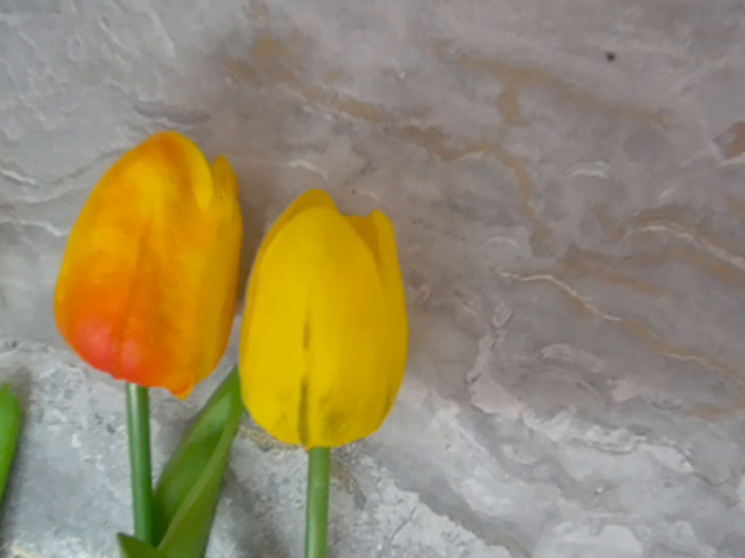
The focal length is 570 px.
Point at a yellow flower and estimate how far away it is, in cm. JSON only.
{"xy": [325, 311], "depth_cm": 10.1}
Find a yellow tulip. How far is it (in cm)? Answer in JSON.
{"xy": [148, 265], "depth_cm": 10.1}
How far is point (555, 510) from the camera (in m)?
0.134
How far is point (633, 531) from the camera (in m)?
0.133
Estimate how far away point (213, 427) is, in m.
0.135
